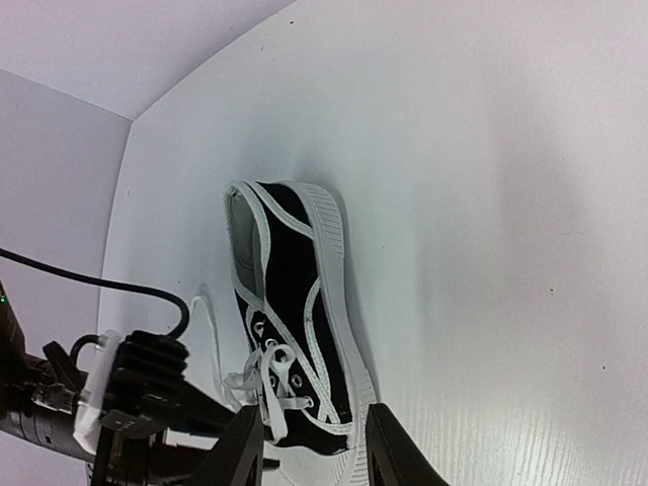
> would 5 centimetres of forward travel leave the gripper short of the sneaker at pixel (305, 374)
yep
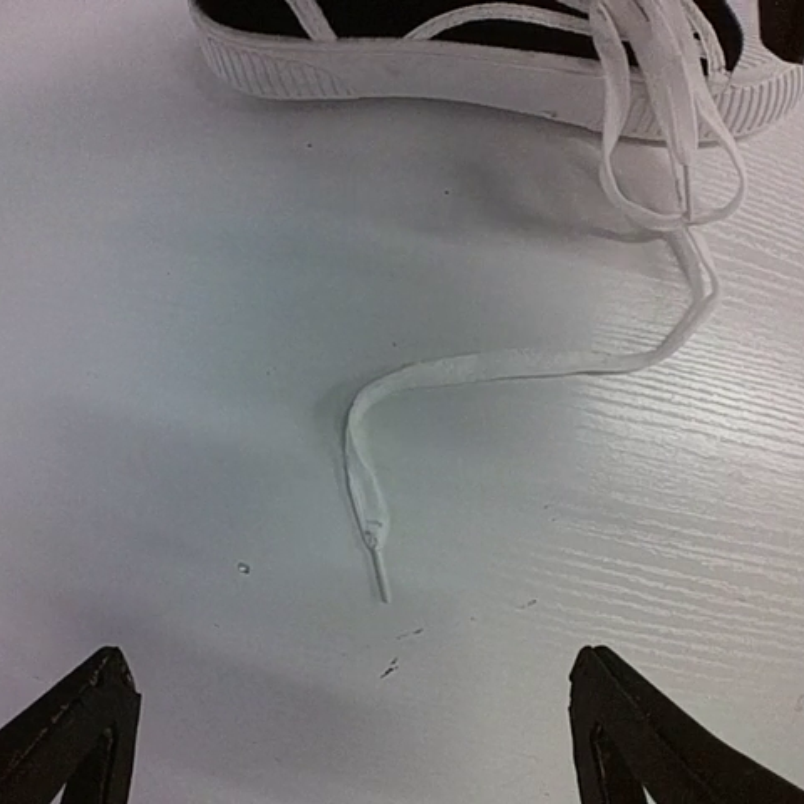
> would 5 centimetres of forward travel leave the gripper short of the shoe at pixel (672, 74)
yep
